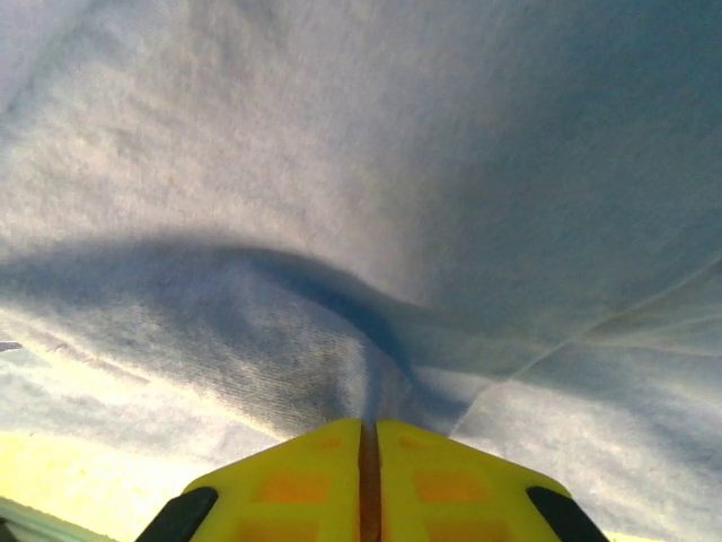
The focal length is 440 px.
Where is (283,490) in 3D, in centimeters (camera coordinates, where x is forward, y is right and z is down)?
(6.6, -1.2, 3.3)

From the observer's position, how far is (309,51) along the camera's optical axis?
0.074 meters

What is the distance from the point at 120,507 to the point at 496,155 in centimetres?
27.4

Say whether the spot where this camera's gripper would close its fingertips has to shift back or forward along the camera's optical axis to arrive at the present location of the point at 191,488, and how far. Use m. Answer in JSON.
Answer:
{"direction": "back", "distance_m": 0.030}

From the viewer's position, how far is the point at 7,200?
0.115 meters

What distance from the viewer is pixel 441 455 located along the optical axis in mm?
72

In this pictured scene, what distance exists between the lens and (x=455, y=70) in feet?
0.224

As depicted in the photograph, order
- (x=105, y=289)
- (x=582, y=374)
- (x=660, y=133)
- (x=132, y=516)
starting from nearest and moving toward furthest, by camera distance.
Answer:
1. (x=660, y=133)
2. (x=582, y=374)
3. (x=105, y=289)
4. (x=132, y=516)

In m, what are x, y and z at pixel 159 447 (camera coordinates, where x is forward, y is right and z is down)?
(0.182, -0.084, 0.072)

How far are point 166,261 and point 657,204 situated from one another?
106 millimetres

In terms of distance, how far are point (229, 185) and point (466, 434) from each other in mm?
81

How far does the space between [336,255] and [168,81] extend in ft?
0.159

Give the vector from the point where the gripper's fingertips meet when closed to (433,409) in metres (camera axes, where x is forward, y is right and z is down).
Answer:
(0.011, 0.015, -0.003)

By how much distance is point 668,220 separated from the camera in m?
0.068

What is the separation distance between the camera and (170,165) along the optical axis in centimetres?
10.0

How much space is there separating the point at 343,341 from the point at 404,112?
50mm

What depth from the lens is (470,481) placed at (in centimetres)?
6.7

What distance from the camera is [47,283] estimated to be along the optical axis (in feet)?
0.408

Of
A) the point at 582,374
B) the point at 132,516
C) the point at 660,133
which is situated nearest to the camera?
the point at 660,133

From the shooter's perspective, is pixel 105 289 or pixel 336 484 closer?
pixel 336 484

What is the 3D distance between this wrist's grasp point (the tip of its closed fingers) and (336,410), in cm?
1.1

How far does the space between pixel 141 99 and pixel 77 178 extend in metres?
0.032

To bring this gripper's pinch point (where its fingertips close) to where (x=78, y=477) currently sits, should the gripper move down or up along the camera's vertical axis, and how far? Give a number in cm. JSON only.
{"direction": "down", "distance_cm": 7.7}

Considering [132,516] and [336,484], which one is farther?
[132,516]

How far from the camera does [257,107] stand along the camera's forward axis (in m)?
0.082

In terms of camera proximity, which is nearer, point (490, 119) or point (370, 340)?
point (490, 119)

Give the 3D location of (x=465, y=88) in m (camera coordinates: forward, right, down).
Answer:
(0.069, 0.016, -0.029)
